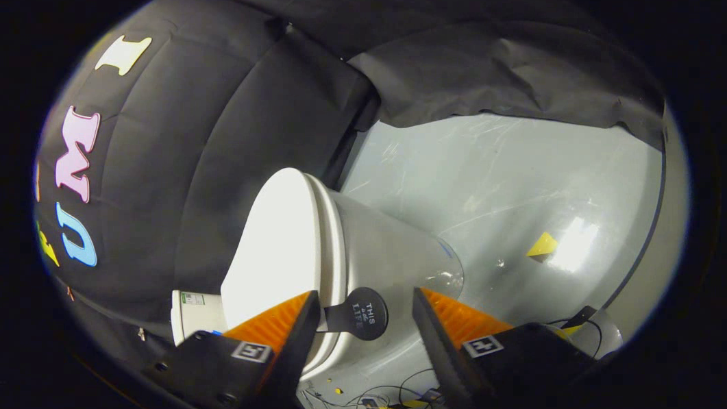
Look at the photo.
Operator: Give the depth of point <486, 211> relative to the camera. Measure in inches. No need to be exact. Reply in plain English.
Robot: Looking through the camera, point <486, 211> is about 17 inches away.
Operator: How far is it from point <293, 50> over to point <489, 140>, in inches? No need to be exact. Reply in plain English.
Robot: The distance separating point <293, 50> and point <489, 140> is roughly 25 inches.
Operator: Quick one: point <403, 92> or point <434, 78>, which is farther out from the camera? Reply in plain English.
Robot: From the camera's viewpoint, the farther of point <434, 78> and point <403, 92> is point <403, 92>.
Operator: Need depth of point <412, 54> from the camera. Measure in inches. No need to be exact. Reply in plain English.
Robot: The depth of point <412, 54> is 19 inches.
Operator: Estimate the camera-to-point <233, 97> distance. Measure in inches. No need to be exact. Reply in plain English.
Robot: From the lens, point <233, 97> is about 19 inches away.
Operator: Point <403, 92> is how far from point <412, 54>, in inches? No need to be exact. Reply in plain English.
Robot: The distance of point <412, 54> from point <403, 92> is about 7 inches.
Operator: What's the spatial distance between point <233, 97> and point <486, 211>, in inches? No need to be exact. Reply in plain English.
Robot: The distance separating point <233, 97> and point <486, 211> is roughly 28 inches.
